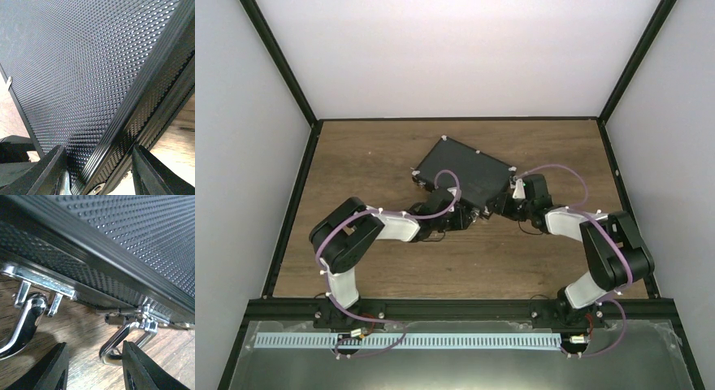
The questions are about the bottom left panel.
Q: You're trying to reach the handle near (24, 325). Move left or right?
A: Left.
Q: Homework: given the wrist camera view, must the robot's hand move up or down to point directly at the handle near (24, 325)?
A: Up.
